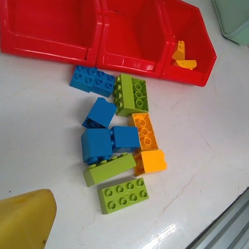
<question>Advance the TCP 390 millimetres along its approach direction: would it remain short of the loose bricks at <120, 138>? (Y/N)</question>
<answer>N</answer>
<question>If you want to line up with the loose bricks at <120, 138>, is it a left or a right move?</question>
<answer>left</answer>
